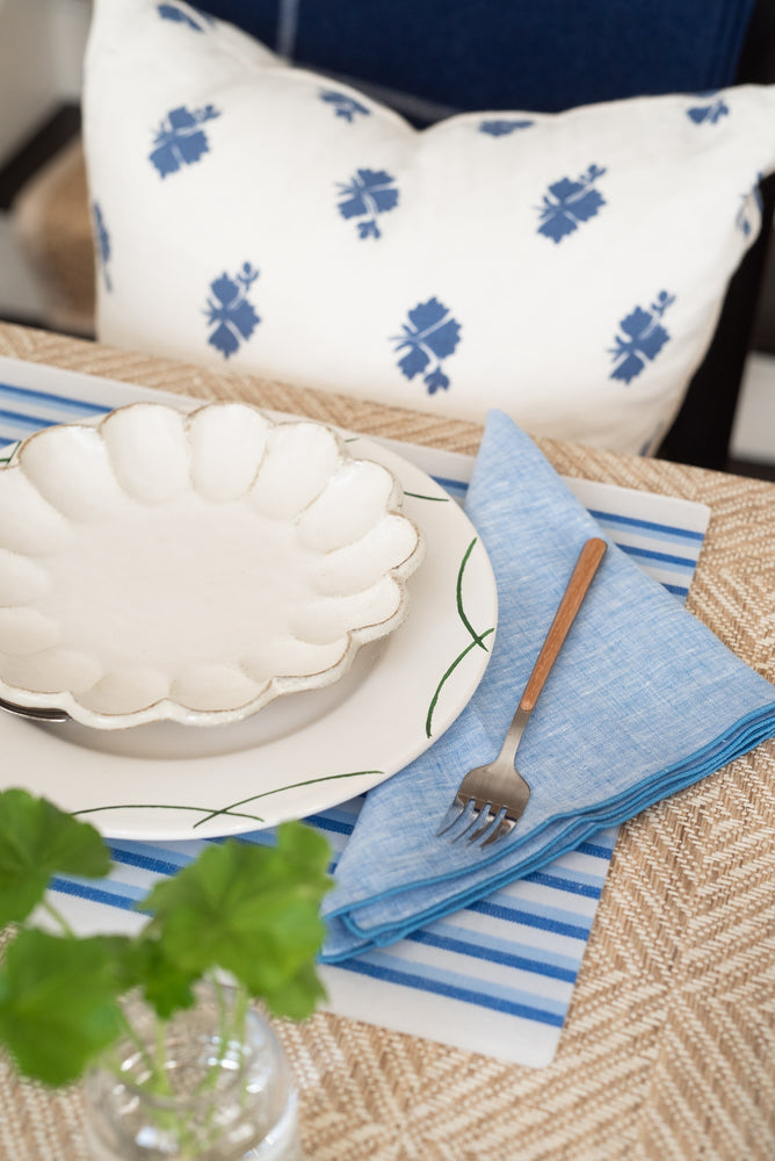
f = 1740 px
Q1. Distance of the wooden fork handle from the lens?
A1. About 0.898 meters.

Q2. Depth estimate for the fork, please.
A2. About 0.822 meters.

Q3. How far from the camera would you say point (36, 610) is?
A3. About 0.870 meters.

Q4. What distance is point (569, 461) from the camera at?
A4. About 1.057 meters.

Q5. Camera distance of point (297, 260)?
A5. About 1.190 meters.

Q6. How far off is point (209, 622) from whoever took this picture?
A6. About 0.870 meters.

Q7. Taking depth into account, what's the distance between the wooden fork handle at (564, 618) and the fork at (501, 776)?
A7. About 0.111 meters.

